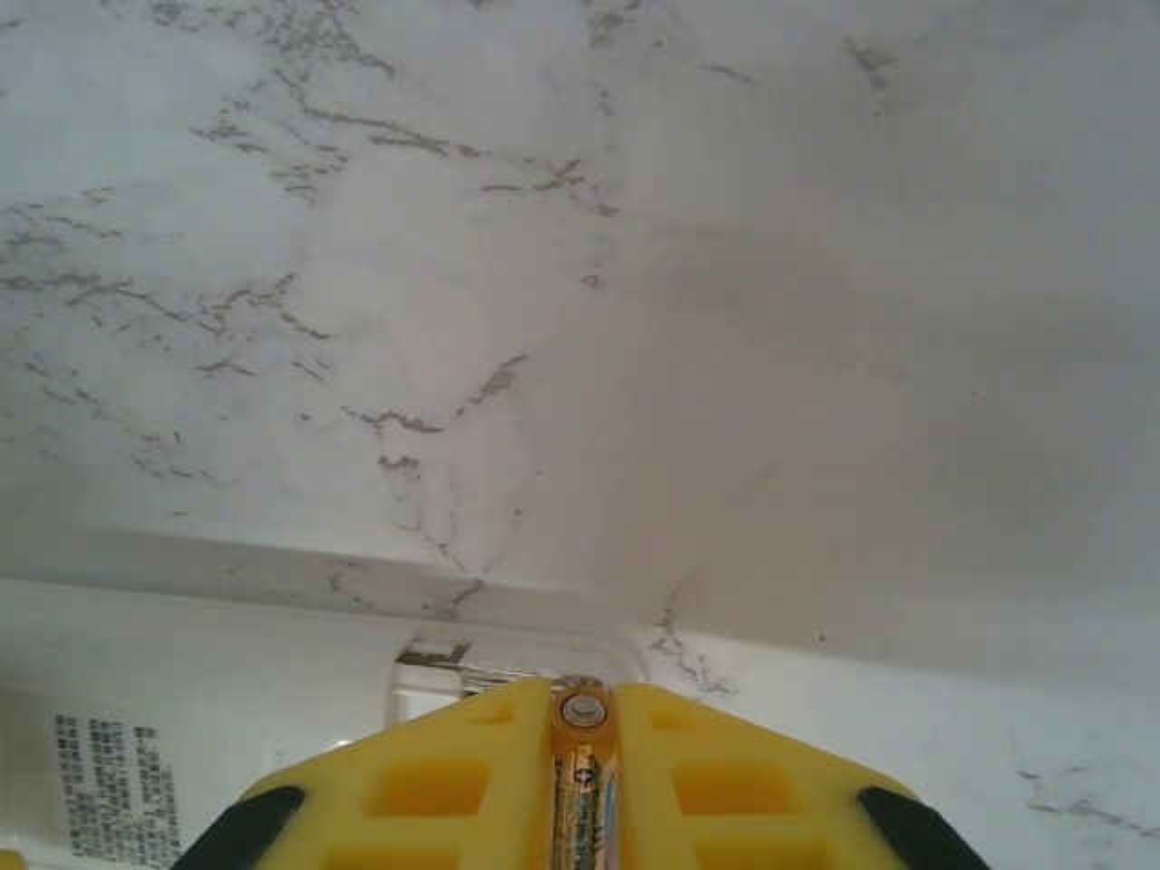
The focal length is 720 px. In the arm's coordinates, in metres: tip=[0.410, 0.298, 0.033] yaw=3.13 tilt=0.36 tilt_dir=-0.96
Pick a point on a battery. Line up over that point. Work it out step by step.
Battery: at (584, 783)
Spot straight below the gripper: (604, 669)
Offset right in the picture ≈ 0.000 m
Offset up in the picture ≈ -0.008 m
Picture right, in the arm's axes = (cos(yaw), sin(yaw)) = (cos(3.13), sin(3.13)) = (-1.000, 0.012)
Picture up, in the arm's axes = (-sin(yaw), cos(yaw)) = (-0.012, -1.000)
Move = offset right × picture right + offset up × picture up = 0.000 × (-1.000, 0.012) + (-0.008) × (-0.012, -1.000) = (0.000, 0.008) m
Goal = tip + move = (0.410, 0.298) + (0.000, 0.008) = (0.410, 0.306) m
Length of the move = √(0.000² + 0.008²) = 0.008 m
Lined up before moving (within 0.02 m)? 0.008 < 0.02, so yes
